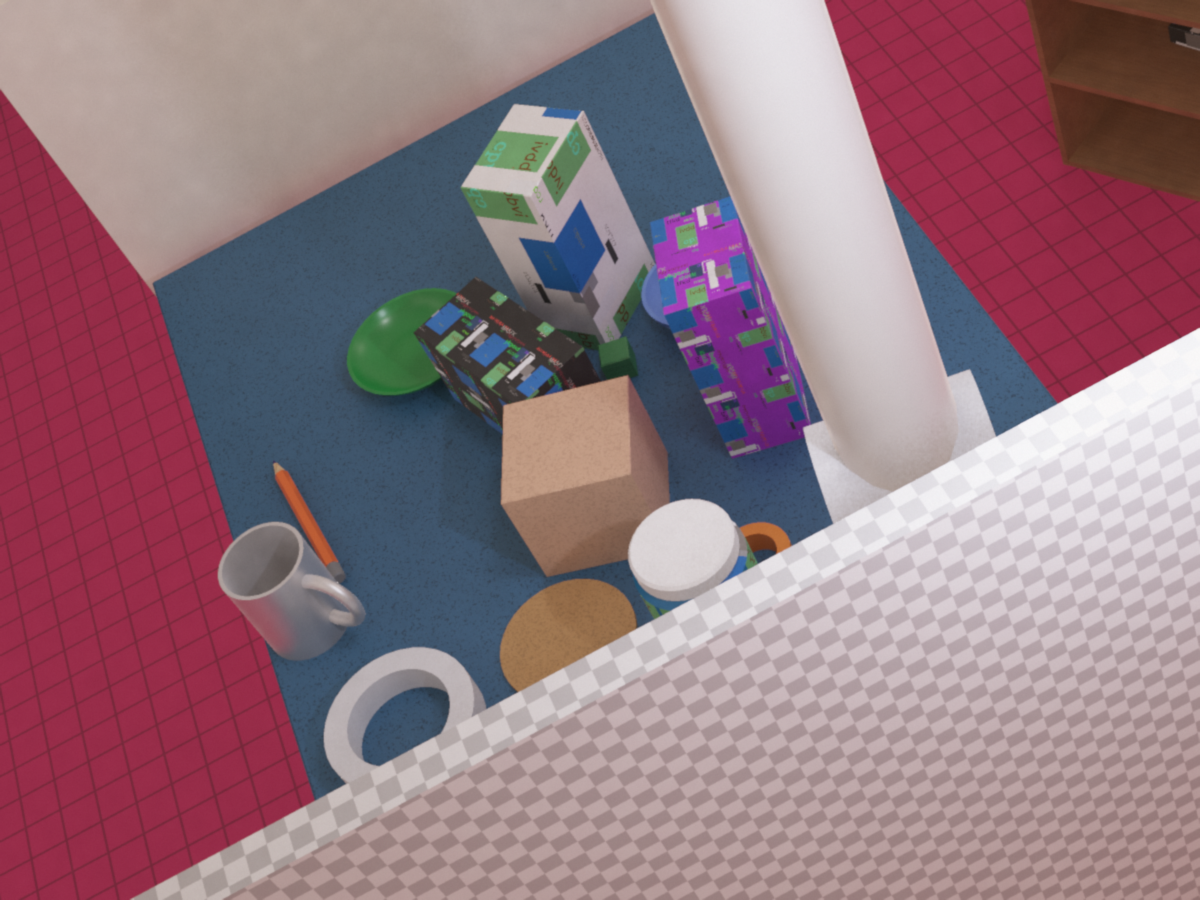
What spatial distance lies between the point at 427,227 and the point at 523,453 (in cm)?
38.7

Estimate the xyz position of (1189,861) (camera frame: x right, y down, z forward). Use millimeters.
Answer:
(287, 200, 984)

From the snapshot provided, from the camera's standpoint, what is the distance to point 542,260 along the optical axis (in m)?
1.485

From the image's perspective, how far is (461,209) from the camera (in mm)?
1714

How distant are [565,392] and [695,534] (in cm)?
21.0

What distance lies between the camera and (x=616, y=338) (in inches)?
61.13

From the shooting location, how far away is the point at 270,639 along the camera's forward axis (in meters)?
1.451

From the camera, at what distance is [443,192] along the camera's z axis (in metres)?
1.736

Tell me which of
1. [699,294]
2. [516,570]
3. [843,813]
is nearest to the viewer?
[843,813]

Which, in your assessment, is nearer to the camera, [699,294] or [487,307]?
[699,294]

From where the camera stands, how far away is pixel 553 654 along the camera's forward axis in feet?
4.549

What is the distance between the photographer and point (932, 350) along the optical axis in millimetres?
1061

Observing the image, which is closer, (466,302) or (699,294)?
(699,294)

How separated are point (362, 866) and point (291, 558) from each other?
0.735m

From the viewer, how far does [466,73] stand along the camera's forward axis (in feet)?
5.902

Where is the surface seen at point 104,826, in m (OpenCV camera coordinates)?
(-0.622, 0.472, 2.539)

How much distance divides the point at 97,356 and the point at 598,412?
1.893 m
